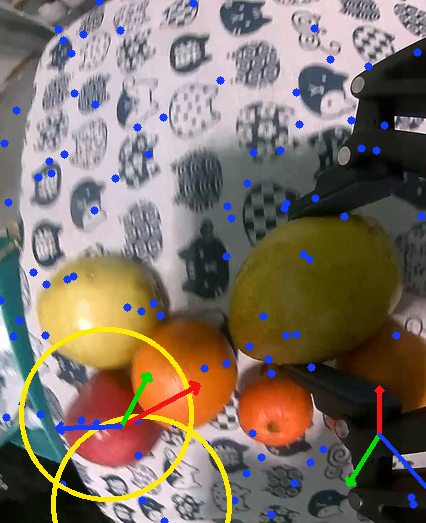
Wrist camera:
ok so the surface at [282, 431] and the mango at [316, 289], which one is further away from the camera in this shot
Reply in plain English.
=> Looks like the surface at [282, 431].
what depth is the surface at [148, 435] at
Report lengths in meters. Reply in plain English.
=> It's 0.129 meters away.
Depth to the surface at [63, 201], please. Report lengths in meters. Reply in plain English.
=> Depth: 0.185 meters.
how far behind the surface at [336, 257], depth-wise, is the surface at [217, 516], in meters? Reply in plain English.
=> The surface at [217, 516] is 0.074 meters farther back.
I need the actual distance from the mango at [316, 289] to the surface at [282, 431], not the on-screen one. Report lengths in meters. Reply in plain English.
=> Looks like 0.085 meters.
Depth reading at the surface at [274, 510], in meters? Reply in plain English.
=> The camera is 0.145 meters from the surface at [274, 510].
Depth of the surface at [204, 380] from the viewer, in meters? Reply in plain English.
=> Around 0.117 meters.
